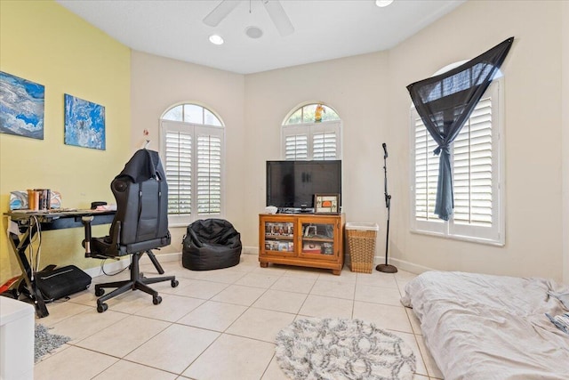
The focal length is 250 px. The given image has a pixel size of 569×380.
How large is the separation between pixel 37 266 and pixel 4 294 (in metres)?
0.36

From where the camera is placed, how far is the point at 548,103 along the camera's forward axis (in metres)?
2.04

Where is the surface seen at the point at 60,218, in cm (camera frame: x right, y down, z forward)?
(-209, 27, 231)

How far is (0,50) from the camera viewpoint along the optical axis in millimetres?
2203

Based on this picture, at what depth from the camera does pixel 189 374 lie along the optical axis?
1.37 meters

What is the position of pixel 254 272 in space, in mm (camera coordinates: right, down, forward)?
(-379, 1052, 3143)

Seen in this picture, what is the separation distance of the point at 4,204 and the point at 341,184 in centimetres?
356

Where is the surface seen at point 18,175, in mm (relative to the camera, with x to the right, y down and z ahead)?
(-2486, -133, 2307)

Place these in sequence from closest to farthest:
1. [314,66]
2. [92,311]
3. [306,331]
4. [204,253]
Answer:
1. [306,331]
2. [92,311]
3. [204,253]
4. [314,66]

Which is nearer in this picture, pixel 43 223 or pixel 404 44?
pixel 43 223

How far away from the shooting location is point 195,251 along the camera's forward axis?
10.4ft

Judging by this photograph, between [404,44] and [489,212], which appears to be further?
[404,44]

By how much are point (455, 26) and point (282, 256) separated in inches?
131

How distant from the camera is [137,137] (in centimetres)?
345

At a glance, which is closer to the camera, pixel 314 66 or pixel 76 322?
pixel 76 322

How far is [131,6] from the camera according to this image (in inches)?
104

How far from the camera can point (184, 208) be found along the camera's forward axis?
3.71 metres

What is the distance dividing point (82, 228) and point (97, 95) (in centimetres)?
160

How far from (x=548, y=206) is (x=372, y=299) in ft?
5.40

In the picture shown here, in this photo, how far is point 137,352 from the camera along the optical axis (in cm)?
155

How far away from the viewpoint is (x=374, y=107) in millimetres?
3455

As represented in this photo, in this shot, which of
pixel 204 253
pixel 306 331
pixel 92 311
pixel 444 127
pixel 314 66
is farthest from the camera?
pixel 314 66

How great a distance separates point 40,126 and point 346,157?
3.52 meters
